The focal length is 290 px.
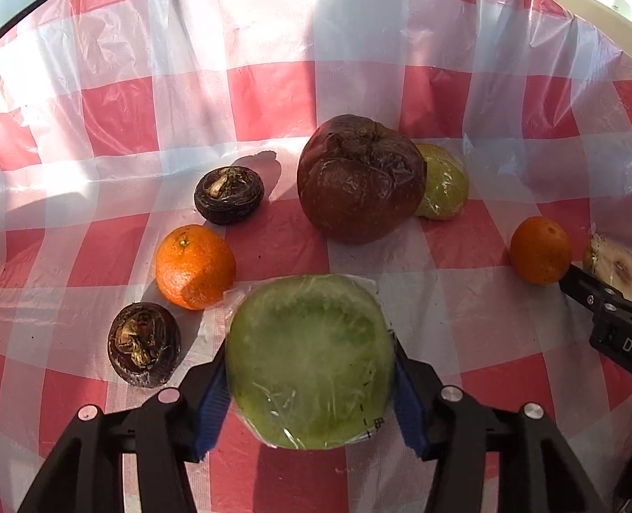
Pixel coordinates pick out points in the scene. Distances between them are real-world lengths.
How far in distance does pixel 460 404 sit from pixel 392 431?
0.160ft

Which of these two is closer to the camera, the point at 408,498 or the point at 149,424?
the point at 149,424

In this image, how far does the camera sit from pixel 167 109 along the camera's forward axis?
0.157 meters

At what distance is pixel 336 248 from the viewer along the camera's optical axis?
0.157 meters

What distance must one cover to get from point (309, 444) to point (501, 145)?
236mm

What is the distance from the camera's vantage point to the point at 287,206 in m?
0.174

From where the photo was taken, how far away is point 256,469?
0.312ft

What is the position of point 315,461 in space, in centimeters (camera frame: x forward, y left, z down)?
(9.8, 0.0, 8.2)

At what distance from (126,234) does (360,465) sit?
0.186 m

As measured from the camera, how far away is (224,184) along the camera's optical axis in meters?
0.153

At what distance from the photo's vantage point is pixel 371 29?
0.452 feet

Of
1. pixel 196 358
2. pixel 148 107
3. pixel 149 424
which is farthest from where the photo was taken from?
pixel 148 107

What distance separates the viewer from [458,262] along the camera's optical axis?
6.00 inches

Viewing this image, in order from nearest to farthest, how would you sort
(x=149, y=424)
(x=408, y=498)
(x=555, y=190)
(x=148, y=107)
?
(x=149, y=424)
(x=408, y=498)
(x=148, y=107)
(x=555, y=190)

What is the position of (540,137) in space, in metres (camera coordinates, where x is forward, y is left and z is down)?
(0.175, -0.183, -0.099)

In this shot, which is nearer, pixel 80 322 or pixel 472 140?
pixel 80 322

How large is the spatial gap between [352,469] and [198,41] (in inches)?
9.17

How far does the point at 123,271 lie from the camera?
0.487ft

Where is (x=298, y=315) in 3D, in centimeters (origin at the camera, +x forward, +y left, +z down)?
(9.6, 0.6, 2.0)

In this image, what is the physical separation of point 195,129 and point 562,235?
23.9 cm

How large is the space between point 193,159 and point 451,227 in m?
0.178

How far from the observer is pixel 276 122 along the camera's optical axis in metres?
0.183
